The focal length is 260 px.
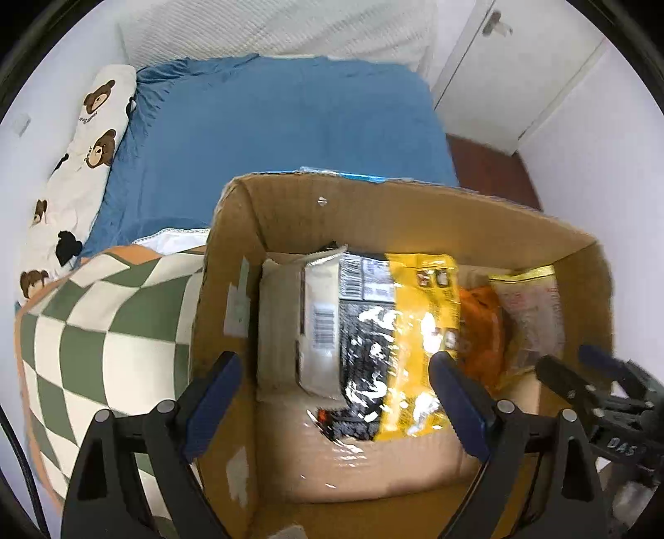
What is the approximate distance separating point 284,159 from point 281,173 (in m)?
0.623

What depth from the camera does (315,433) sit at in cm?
18.7

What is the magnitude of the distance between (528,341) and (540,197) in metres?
1.949

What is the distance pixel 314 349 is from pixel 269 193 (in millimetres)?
102

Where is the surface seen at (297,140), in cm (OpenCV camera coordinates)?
(-11.2, -43.4, 68.7)

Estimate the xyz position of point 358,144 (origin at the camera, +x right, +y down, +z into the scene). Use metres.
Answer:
(0.075, -0.424, 0.701)

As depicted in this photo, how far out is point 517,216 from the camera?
14.7 cm

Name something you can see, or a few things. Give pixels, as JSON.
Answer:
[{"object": "checked blanket", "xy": [108, 315]}]

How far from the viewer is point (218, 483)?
0.099 m

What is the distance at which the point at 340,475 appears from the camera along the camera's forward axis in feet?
0.586

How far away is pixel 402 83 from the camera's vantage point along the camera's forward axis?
828 mm

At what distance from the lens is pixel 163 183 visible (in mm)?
601

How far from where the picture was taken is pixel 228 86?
0.715m

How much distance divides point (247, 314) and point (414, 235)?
13.6cm

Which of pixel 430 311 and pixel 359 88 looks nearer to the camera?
pixel 430 311

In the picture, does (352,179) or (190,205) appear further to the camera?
(190,205)

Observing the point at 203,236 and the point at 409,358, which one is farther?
the point at 203,236

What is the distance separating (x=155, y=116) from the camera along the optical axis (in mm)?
645
